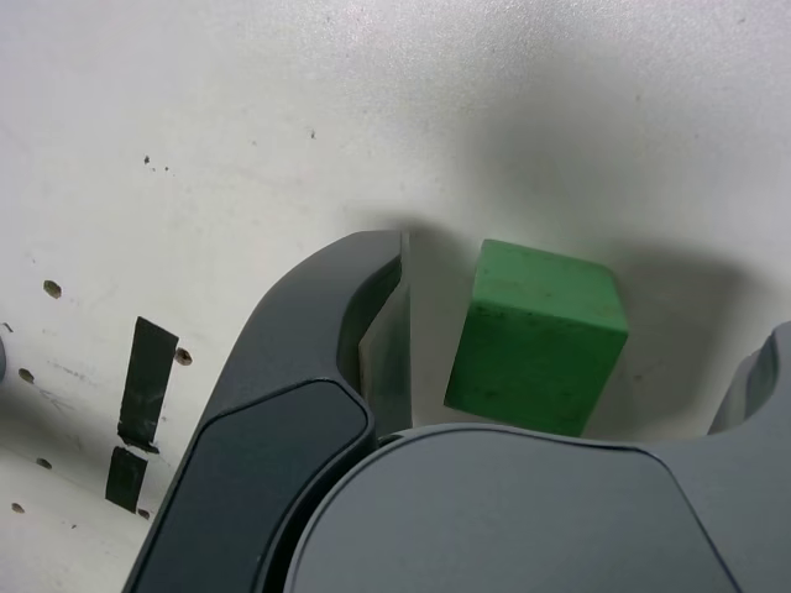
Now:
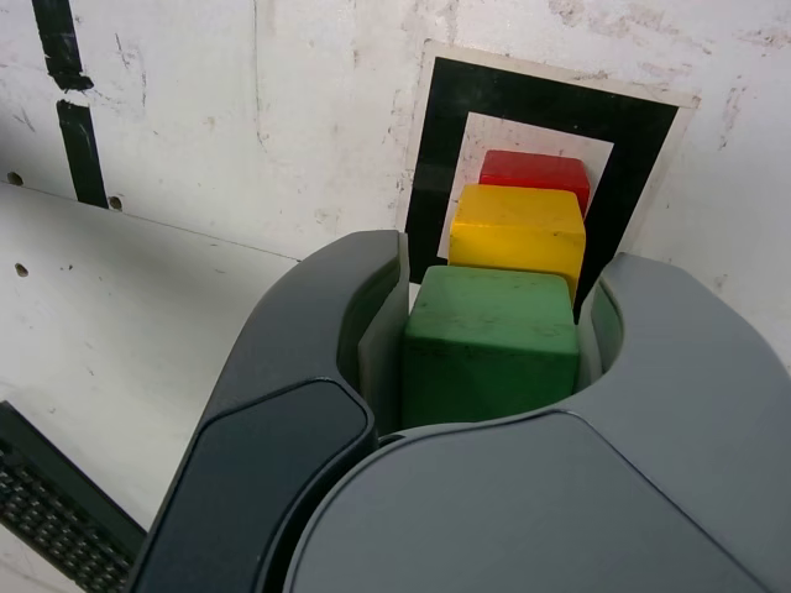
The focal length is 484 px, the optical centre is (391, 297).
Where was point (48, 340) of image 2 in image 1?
[20, 553]
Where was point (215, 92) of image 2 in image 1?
hidden
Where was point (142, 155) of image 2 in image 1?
hidden
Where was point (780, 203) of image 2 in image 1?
out of view
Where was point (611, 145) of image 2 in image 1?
out of view
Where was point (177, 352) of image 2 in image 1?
out of view
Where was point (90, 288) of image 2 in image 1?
[88, 543]
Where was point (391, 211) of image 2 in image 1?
out of view
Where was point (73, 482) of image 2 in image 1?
out of view
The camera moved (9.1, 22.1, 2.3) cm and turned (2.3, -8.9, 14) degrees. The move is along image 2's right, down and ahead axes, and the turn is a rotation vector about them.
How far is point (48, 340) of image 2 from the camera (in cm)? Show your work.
In image 1: (20, 553)
Lens distortion: small
Without the rotation = (20, 553) rotated by (-2.3, 8.9, -14) degrees = (187, 623)
Parallax in y = 623 - 340 = 283 px
Pixels from centre = 623 - 297 = 326 px
Depth = (focal length * move down - pixels from centre * move ahead) / parallax = (484 * 22.1 - 326 * 2.3) / 283 = (10696.4 - 749.8) / 283 = 9946.6 / 283 = 35.1 cm
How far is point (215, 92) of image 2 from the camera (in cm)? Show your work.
In image 1: hidden, so can't triangulate
Depth by eye ≈ 22.6 cm
